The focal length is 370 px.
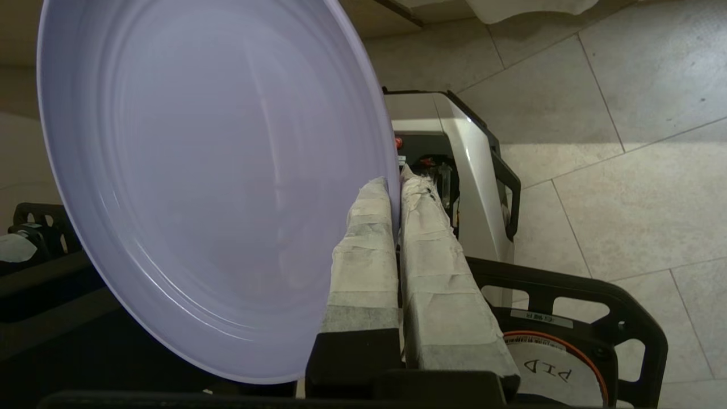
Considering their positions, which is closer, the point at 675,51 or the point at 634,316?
the point at 634,316

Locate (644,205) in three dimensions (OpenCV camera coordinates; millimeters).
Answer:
(714, -1, 924)

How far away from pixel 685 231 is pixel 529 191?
0.376m

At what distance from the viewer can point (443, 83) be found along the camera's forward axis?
104.8 centimetres

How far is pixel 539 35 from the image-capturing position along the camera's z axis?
0.920m

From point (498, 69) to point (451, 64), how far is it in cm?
13.2

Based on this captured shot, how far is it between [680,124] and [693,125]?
0.92 inches

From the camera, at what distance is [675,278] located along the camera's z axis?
0.944 metres

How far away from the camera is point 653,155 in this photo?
0.889 m

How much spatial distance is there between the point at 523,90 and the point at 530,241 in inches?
16.90

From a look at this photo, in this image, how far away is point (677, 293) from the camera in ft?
3.122

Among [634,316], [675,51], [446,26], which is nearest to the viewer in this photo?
[634,316]

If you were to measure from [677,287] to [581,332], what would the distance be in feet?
3.206

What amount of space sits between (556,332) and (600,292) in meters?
0.040

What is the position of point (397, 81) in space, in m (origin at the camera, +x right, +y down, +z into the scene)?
(0.099, -0.379, 1.111)

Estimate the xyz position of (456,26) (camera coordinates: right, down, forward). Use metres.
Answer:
(0.251, -0.491, 0.995)

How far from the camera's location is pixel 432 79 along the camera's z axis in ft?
3.490

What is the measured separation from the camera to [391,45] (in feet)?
3.573

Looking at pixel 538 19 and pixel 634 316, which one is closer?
pixel 634 316

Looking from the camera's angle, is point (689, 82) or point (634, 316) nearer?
point (634, 316)

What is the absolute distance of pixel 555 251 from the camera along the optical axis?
1.046m

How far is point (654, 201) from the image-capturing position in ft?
2.999

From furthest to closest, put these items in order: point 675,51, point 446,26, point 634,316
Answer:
point 446,26 > point 675,51 > point 634,316
